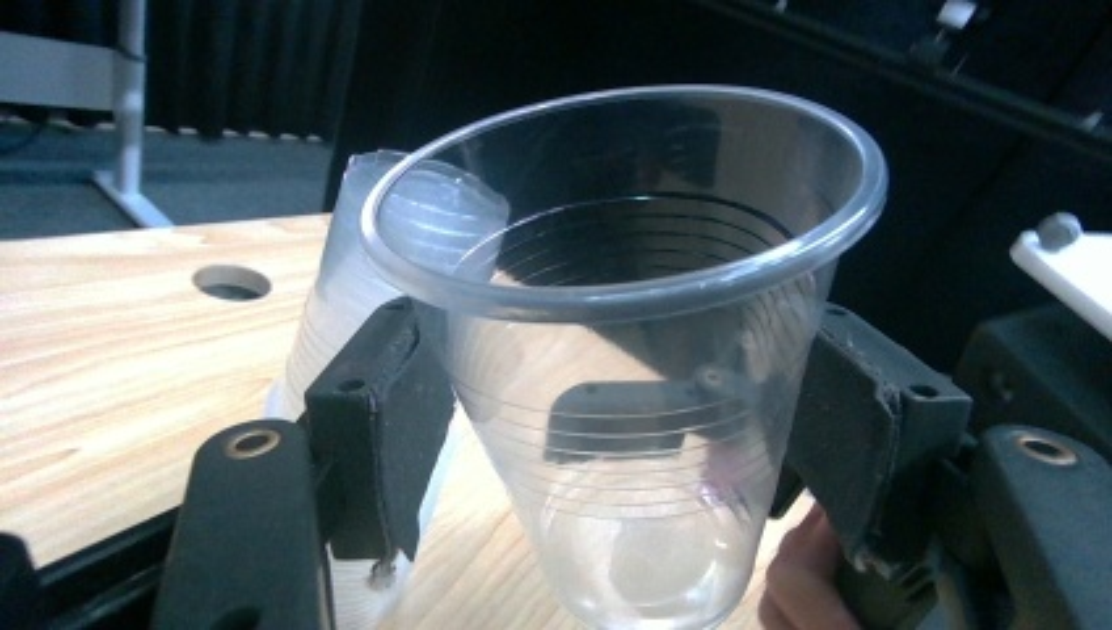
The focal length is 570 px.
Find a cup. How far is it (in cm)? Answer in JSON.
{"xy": [620, 318], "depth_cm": 6.5}
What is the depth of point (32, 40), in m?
1.26
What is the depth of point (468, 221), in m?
0.12
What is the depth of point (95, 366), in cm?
30.1
